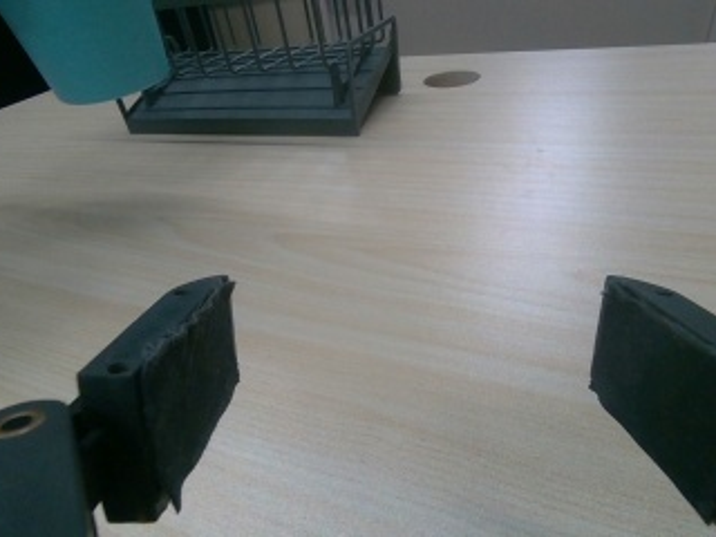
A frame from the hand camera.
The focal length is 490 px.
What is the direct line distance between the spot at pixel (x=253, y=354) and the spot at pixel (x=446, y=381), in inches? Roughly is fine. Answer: ~3 inches.
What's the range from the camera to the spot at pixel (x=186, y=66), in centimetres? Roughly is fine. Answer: ~46 centimetres.
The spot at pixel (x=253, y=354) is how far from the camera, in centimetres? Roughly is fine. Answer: ~20 centimetres.
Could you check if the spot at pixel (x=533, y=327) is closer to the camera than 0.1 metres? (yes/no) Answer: No.
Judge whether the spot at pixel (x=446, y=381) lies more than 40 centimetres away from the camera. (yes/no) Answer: No.
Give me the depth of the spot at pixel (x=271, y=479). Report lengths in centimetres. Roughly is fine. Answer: ~15 centimetres.
